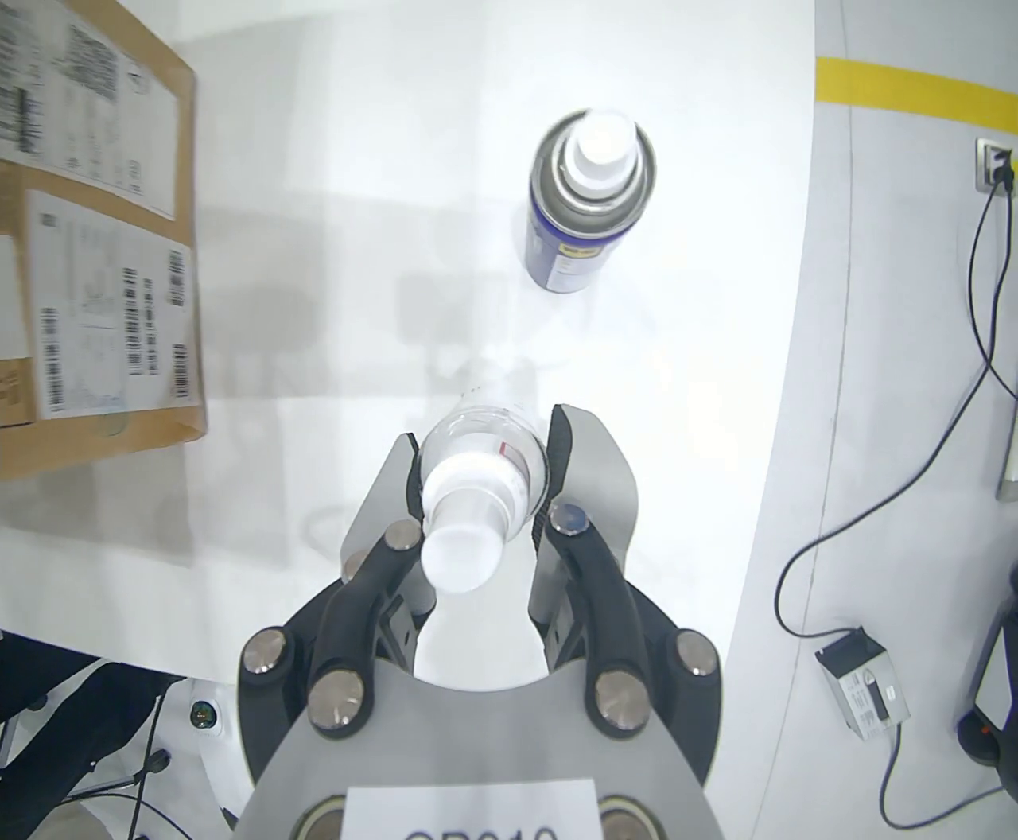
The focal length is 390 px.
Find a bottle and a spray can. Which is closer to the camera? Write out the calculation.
Bottle: at (482, 459), depth ≈ 9.2 cm
Spray can: at (592, 176), depth ≈ 11.8 cm
Compare the depths: 9.2 < 11.8
Answer: bottle
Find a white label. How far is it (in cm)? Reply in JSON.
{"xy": [111, 287], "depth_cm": 18.2}
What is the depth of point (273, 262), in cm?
23.3
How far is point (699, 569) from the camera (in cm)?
24.0
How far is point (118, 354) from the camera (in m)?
0.189
